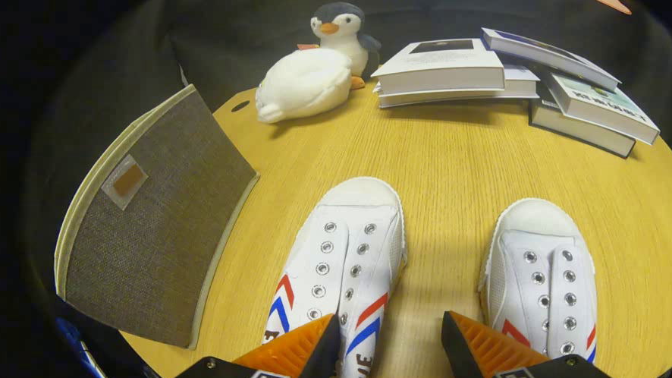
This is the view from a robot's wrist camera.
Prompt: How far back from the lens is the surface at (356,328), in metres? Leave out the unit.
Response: 0.124

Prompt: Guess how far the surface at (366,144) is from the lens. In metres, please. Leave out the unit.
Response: 0.326

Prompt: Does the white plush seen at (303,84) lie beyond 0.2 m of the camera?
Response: Yes

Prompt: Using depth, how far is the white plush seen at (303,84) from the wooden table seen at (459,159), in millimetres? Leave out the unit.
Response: 263

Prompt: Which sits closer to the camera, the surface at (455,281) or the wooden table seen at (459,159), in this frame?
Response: surface at (455,281)

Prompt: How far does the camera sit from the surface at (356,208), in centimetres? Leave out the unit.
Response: 19.9

